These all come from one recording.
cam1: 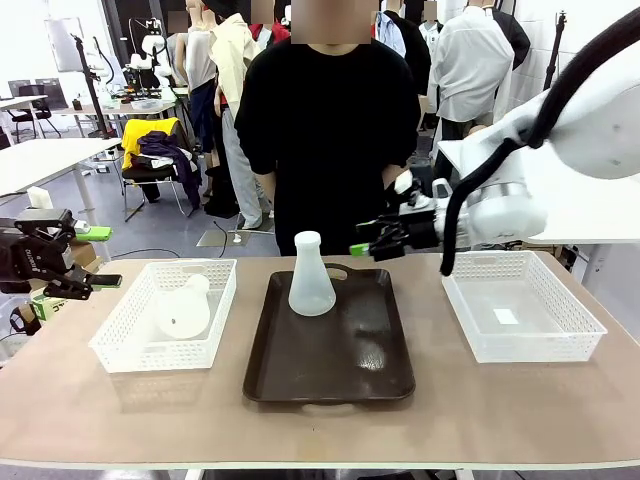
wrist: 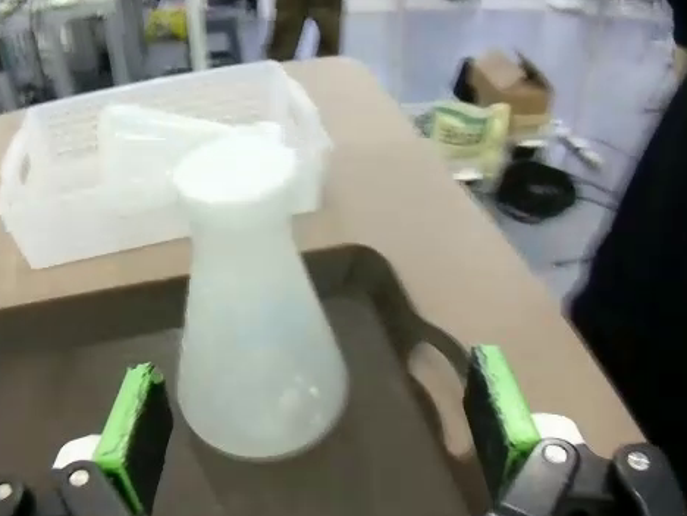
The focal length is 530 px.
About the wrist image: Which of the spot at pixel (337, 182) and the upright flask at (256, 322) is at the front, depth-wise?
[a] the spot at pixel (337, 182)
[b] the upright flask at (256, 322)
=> b
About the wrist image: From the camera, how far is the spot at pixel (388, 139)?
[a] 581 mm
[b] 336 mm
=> a
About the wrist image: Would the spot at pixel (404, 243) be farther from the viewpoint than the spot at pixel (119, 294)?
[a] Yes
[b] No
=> a
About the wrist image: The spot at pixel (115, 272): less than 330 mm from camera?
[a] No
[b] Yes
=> a
